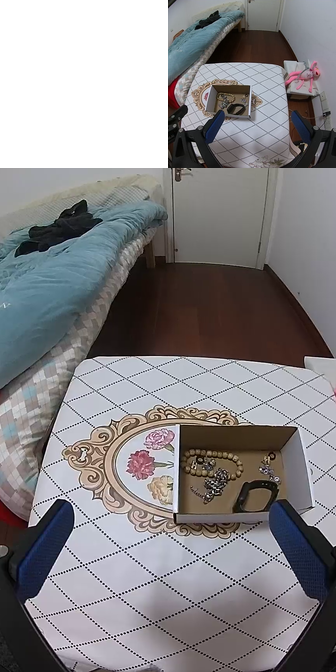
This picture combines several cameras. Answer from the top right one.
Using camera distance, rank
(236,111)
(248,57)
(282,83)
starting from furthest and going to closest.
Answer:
(248,57) > (282,83) > (236,111)

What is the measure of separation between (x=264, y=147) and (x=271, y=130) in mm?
83

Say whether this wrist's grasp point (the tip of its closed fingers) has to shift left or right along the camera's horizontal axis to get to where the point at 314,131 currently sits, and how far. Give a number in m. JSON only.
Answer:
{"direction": "right", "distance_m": 0.052}

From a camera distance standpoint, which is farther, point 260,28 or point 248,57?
point 260,28

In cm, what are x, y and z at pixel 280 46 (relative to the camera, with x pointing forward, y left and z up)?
(139.3, -54.6, 76.9)

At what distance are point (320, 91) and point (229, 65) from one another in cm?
81.1

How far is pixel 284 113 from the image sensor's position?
311 millimetres

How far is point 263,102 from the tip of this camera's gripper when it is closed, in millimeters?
225

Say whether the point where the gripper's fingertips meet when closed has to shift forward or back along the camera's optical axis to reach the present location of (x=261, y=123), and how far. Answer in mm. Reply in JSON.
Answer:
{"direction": "forward", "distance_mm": 167}

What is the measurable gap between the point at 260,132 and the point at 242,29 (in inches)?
92.11

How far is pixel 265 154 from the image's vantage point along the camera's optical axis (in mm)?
220

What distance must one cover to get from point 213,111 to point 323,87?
2.805 ft

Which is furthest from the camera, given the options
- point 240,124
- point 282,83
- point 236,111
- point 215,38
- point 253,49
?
point 253,49

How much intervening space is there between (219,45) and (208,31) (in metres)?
0.900

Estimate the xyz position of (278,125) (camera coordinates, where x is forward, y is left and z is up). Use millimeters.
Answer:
(285, -108, -172)

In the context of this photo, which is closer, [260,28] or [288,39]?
[288,39]

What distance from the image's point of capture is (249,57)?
1.174 m

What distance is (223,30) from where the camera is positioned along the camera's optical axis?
2.795 feet

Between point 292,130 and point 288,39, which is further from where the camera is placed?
point 288,39

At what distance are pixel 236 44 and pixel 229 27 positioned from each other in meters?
0.443

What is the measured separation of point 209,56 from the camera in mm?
616

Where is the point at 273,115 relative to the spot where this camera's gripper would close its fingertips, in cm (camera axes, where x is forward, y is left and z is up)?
(18.4, -7.8, -9.0)

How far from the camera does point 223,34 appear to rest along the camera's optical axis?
2.757 ft

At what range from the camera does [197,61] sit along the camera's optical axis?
19.97 inches

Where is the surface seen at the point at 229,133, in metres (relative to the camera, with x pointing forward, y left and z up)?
(0.272, 0.097, -0.201)

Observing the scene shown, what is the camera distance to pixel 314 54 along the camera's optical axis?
614mm

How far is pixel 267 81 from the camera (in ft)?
1.328
